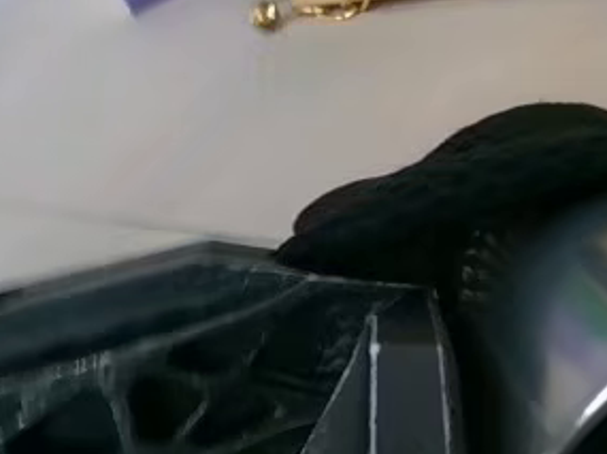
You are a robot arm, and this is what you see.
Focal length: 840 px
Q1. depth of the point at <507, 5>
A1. 31.2cm

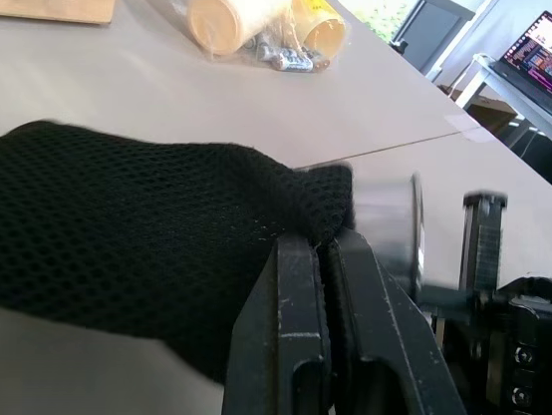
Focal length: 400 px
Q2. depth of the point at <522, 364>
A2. 10.2cm

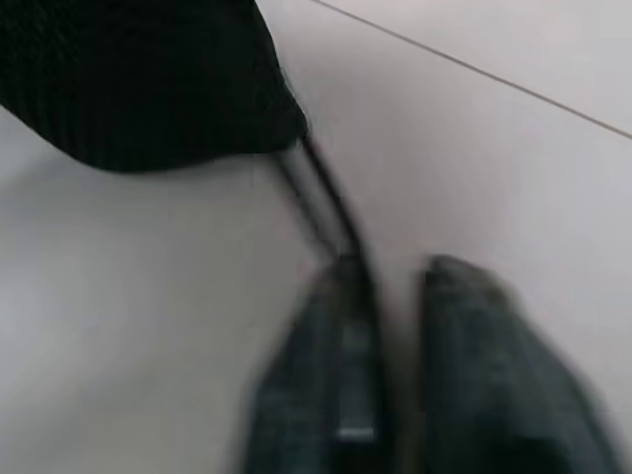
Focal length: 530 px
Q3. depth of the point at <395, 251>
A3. 9.3cm

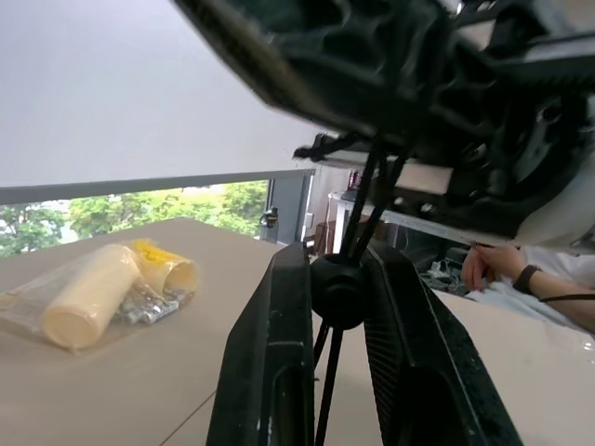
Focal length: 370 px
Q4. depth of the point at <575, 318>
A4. 75.2cm

